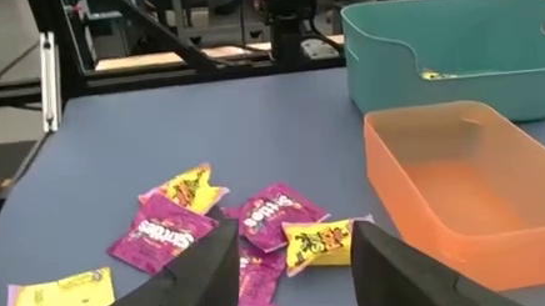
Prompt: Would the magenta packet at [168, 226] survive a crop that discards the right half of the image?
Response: yes

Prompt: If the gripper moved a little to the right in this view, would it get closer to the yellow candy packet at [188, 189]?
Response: no

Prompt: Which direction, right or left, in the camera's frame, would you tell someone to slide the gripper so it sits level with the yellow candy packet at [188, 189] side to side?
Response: left

